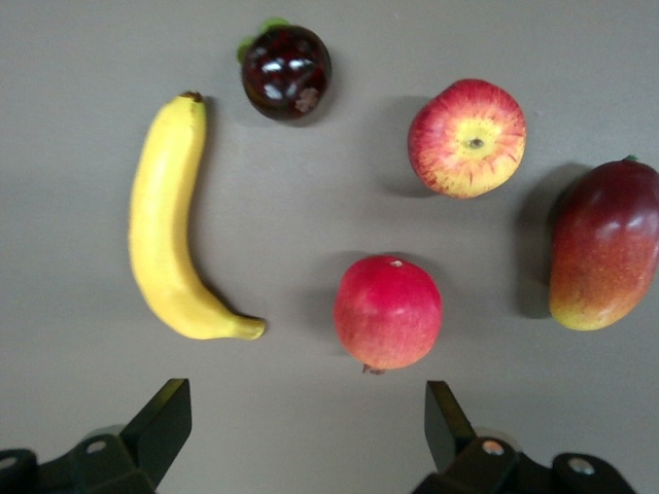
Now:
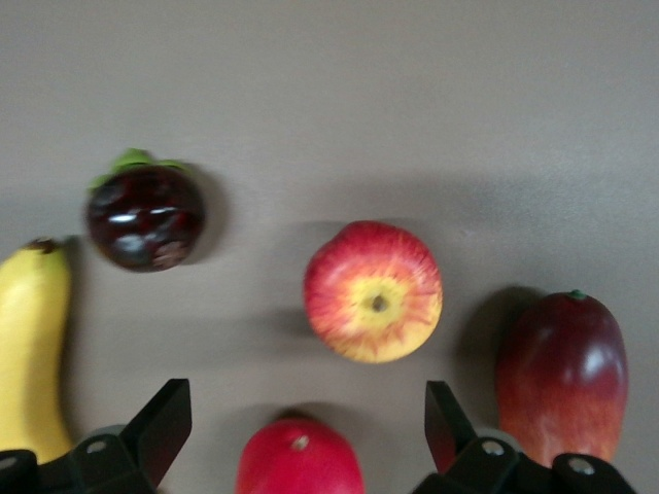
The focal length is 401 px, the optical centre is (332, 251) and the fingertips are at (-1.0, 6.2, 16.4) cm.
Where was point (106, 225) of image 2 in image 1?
[257, 73]
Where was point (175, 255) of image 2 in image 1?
[309, 102]
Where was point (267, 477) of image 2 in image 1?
[371, 283]
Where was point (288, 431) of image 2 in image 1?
[385, 258]
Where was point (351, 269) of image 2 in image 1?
[460, 109]
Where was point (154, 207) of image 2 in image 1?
[296, 59]
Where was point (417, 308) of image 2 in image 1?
[508, 145]
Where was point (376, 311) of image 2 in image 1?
[474, 148]
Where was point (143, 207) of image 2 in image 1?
[287, 59]
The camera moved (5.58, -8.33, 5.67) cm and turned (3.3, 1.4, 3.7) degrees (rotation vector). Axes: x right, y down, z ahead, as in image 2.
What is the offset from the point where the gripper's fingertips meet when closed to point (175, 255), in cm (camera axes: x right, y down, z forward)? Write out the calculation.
Match in image 1: (309, 102)
Lens distortion: small
Corrected for the turn = (309, 102) rotated by (-3.3, -1.4, -3.7) degrees = (291, 130)
Disparity in y = 130 - 255 = -125 px
Pixels from centre = 130 - 251 = -121 px
Depth = (focal length × move down - pixels from centre × move ahead) / disparity = (401 × (-8.33) - (-121) × 5.67) / (-125) = (-3340.33 - (-686.07)) / (-125) = -2654.26 / (-125) = 21.2 cm
Right of the camera = (x - centre x) × depth / focal length = (175 - 332) × 21.2 / 401 = -8.3 cm
Down from the camera = (y - centre y) × depth / focal length = (255 - 251) × 21.2 / 401 = 0.2 cm
From the fingertips = (right, down, depth) - fingertips = (-8.3, 0.2, 21.2) - (-1.0, 6.2, 16.4) = (-7.3, -6.0, 4.8) cm
Between the fingers? no
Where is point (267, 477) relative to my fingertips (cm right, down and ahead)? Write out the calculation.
Match in image 1: (371, 283)
Lens distortion: small
Corrected for the turn = (371, 283) rotated by (-3.3, -1.4, -3.7) degrees = (364, 304)
Disparity in y = 304 - 477 = -173 px
Pixels from centre = 304 - 251 = 53 px
Depth = (focal length × move down - pixels from centre × move ahead) / disparity = (401 × (-8.33) - 53 × 5.67) / (-173) = (-3340.33 - 300.51) / (-173) = -3640.84 / (-173) = 21.0 cm
Right of the camera ≈ -3.5 cm
Down from the camera ≈ 12.0 cm
From the fingertips = (right, down, depth) - fingertips = (-3.5, 12.0, 21.0) - (-1.0, 6.2, 16.4) = (-2.5, 5.8, 4.6) cm
Between the fingers? no
